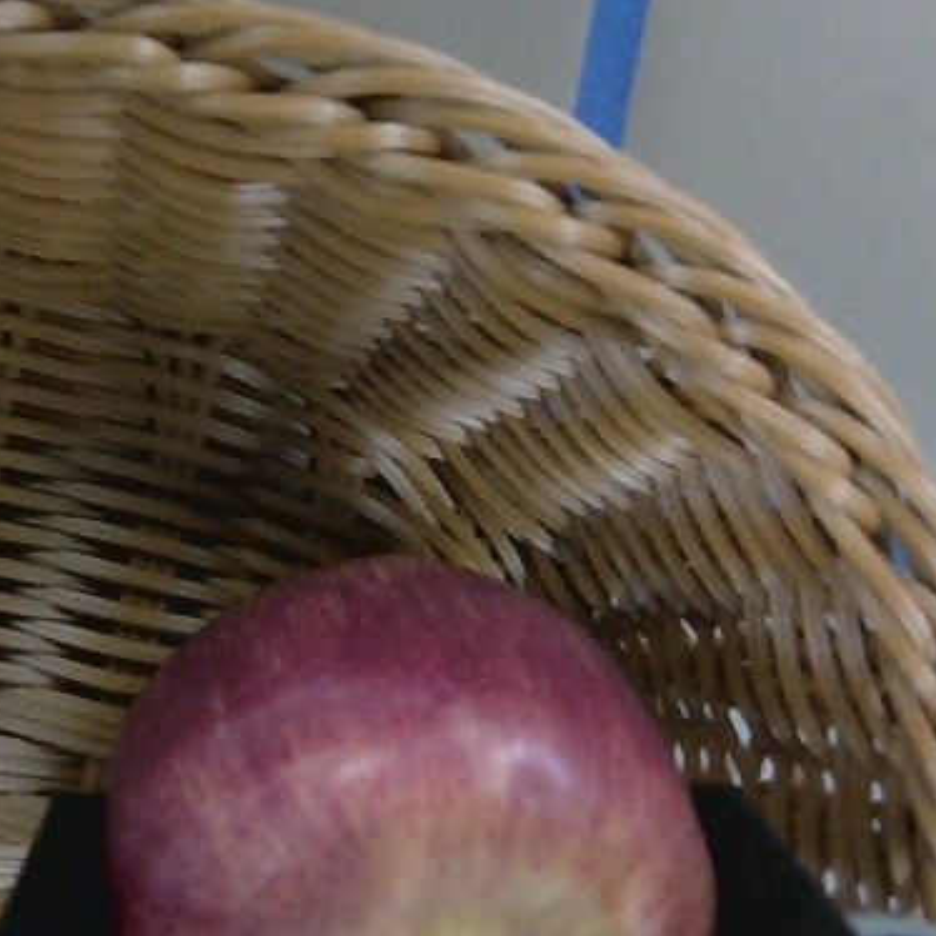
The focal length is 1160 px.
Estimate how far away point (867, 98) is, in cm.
21.3
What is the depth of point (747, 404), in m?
0.141
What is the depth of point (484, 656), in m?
0.133
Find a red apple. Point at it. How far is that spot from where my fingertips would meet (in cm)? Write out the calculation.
Where the fingertips would meet: pixel (391, 837), depth: about 16.0 cm
Red apple: pixel (404, 804), depth: about 12.3 cm
Forward = object depth - fingertip depth = 12.3 - 16.0 = -3.7 cm
Right of the fingertips: about -0.1 cm
Down from the fingertips: about -1.7 cm
Total distance = sqrt(forward^2 + right^2 + down^2) = sqrt((-3.7)^2 + (-0.1)^2 + (-1.7)^2) = 4.1 cm
